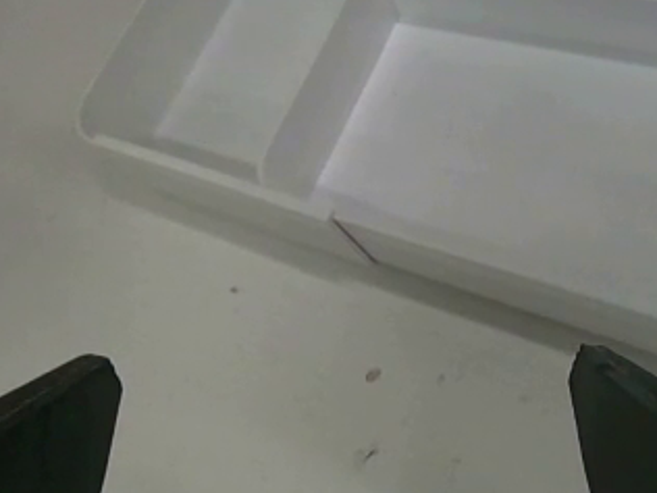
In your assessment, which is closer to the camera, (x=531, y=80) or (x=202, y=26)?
(x=531, y=80)

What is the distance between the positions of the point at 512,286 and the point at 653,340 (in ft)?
0.146

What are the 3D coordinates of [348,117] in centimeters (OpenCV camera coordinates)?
(0.8, -5.1, 32.5)

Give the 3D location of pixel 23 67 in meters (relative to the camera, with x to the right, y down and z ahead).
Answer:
(-0.158, -0.093, 0.435)

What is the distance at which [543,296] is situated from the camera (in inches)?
9.74

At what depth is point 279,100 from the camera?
348 millimetres

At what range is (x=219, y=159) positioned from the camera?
0.349m

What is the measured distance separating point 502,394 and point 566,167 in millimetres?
81

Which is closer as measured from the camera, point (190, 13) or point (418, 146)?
point (418, 146)

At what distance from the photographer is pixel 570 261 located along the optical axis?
26.6 centimetres

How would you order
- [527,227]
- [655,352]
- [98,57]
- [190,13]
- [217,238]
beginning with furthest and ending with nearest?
1. [98,57]
2. [190,13]
3. [217,238]
4. [527,227]
5. [655,352]

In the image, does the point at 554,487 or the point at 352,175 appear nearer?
the point at 554,487

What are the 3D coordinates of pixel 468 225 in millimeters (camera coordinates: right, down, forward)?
(50, -7, 287)

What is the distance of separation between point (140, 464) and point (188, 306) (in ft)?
0.206

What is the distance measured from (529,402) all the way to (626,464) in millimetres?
144

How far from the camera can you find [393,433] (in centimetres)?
27.0

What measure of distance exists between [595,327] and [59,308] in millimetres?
225

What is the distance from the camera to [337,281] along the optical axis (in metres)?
0.303

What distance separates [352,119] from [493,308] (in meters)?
0.100

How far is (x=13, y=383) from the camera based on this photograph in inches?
13.77

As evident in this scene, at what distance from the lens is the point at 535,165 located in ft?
0.934

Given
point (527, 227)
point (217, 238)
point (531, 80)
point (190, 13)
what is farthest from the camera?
point (190, 13)

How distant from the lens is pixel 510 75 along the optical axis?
30.3 centimetres
